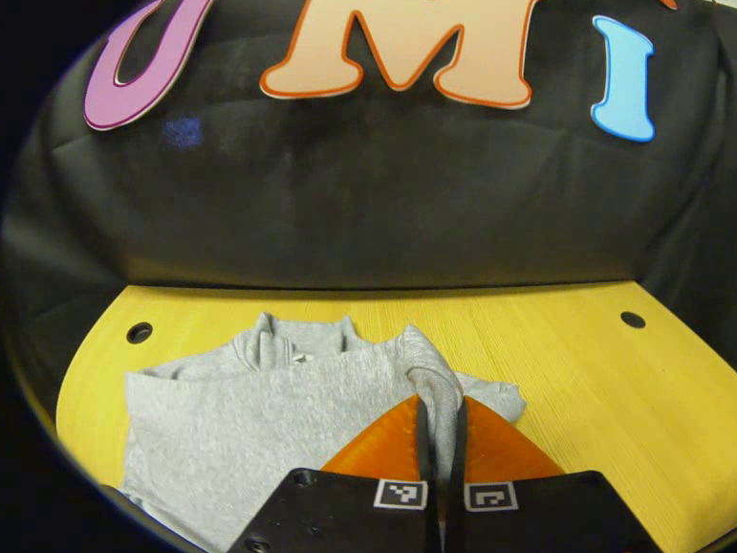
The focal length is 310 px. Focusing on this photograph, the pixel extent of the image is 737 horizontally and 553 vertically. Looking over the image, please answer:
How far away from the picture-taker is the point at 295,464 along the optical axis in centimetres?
21.8

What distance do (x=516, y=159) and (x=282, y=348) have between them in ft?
1.33

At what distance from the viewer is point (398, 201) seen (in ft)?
1.24

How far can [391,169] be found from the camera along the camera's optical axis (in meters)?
0.35

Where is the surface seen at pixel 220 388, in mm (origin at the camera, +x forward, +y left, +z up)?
(289, 171, -135)

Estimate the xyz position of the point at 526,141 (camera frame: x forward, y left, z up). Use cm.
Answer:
(32.5, -19.6, 20.5)

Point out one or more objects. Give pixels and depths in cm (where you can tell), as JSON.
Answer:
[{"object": "grey sleeve", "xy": [432, 371]}, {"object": "yellow wooden table", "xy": [621, 400], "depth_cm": 25.5}, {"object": "tabletop", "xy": [140, 333]}, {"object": "grey zip-neck sweatshirt", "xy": [249, 409], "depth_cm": 26.9}]

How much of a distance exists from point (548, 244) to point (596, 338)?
0.19 m

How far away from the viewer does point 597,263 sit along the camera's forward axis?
451mm

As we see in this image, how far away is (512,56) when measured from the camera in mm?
258

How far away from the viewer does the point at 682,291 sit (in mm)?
408

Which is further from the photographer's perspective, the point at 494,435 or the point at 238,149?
the point at 238,149

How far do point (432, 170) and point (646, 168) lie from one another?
1.291 ft

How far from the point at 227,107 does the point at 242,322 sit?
329 mm

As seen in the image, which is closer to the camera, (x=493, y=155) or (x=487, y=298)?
(x=493, y=155)

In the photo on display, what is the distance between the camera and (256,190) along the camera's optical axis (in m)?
0.38

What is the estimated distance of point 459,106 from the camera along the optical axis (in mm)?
304

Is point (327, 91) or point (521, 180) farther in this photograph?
point (521, 180)
